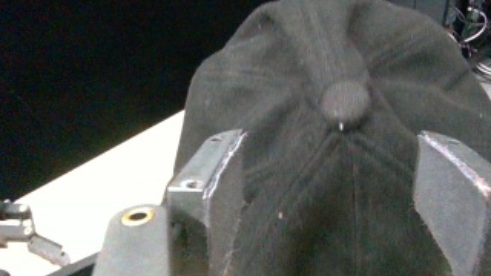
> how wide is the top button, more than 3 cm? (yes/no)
No
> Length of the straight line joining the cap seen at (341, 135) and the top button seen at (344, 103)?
The distance is about 1.3 cm.
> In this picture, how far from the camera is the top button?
About 13.0 cm.
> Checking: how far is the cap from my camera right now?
Looks like 13.0 cm.
